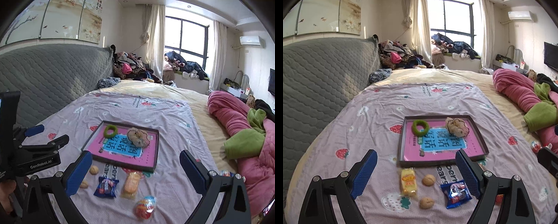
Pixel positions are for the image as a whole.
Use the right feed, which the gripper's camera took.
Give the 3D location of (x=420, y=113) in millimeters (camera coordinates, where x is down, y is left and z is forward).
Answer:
(7, 2, 557)

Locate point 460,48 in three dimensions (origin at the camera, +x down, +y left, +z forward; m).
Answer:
(-1.672, -1.034, 2.455)

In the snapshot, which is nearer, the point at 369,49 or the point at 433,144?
the point at 433,144

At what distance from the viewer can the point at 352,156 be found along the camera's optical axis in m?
0.330

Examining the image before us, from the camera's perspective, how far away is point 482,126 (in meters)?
0.470

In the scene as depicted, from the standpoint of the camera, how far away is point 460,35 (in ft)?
8.965

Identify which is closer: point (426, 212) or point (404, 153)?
point (426, 212)

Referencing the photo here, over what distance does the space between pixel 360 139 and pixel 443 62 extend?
8.808 feet

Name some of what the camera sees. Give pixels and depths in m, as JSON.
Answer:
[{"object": "tray", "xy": [401, 141], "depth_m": 0.387}]

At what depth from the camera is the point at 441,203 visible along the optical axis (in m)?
0.215

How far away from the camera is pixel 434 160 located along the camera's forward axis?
1.018ft

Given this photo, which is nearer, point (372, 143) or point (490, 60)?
point (372, 143)

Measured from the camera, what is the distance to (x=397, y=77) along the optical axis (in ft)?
4.057

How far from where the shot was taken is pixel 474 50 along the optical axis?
282.2 centimetres

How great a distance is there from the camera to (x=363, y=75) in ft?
3.387

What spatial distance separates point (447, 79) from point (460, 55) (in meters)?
1.907

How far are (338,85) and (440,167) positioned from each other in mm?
834

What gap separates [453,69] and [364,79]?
231.7 cm
